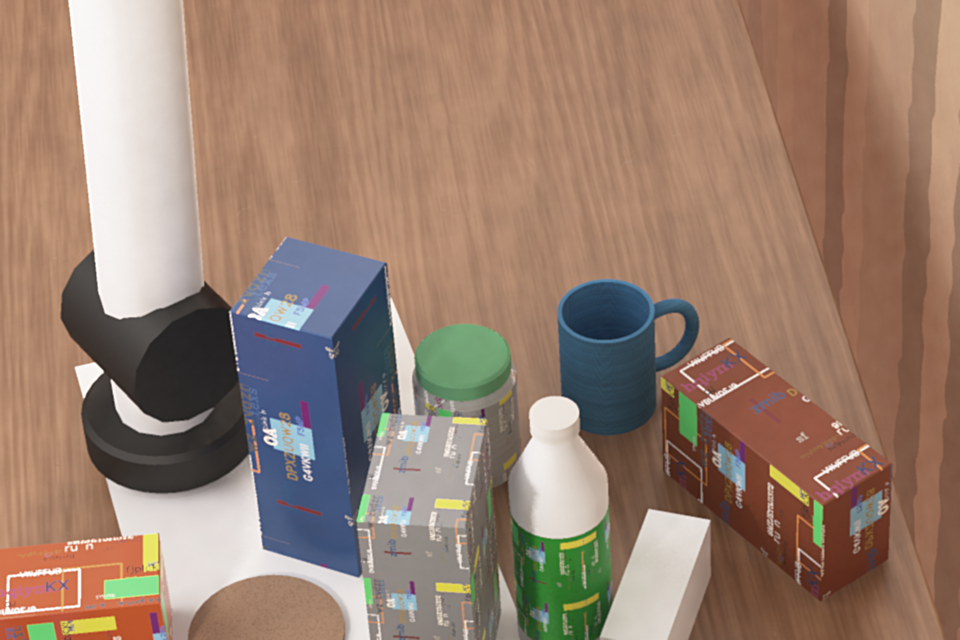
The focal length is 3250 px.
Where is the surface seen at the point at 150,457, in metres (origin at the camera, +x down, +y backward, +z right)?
(0.092, -2.181, -0.221)

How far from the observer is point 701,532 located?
2077 mm

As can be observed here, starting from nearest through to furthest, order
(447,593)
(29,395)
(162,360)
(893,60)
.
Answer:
(447,593) < (162,360) < (29,395) < (893,60)

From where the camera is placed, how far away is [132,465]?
2185 mm

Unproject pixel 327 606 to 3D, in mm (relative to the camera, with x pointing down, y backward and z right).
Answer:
(186, -2110, -99)

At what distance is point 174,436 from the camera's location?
7.198 feet

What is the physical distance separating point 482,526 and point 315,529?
0.547 ft

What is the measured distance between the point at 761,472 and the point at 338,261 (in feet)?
0.996

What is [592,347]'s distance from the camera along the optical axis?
2.172 metres

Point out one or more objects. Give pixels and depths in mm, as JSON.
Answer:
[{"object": "jar", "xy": [471, 387], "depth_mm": 2121}, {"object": "box", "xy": [430, 531], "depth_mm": 1928}]

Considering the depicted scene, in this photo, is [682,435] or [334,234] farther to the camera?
[334,234]

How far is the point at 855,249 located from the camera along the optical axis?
283.1 centimetres

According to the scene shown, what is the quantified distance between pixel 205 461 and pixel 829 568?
428 mm

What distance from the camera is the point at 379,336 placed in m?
2.063

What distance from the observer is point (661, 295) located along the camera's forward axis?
2329 mm

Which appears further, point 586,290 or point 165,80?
point 586,290

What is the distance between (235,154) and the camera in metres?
2.478

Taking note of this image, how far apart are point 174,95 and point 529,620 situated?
15.71 inches
